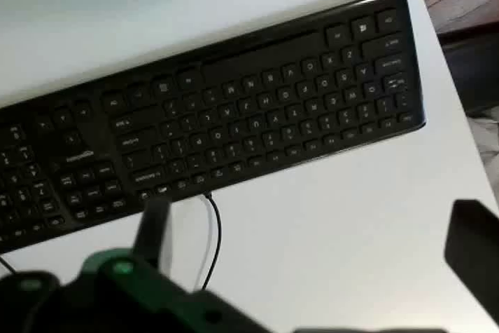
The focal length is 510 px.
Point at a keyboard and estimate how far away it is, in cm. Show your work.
Location: (294, 92)
Opposite edges: (166, 58), (205, 190)
Apparent span = √((205 - 166)² + (190 - 58)²) = 138 px
Actual span ≈ 13.3 cm
Depth = focal length × actual span / apparent span = 510 × 13.3 / 138 = 49.2 cm
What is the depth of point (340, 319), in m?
0.62
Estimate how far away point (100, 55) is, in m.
0.47
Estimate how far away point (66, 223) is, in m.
0.51
